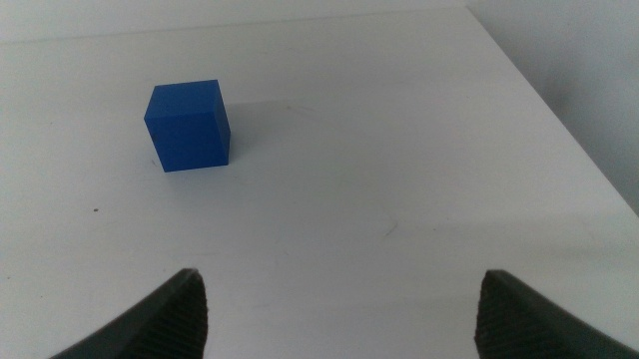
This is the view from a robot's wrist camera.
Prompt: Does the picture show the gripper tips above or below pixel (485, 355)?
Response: above

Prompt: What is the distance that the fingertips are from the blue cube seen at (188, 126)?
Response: 256 mm

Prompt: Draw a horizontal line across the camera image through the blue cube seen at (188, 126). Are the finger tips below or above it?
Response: below

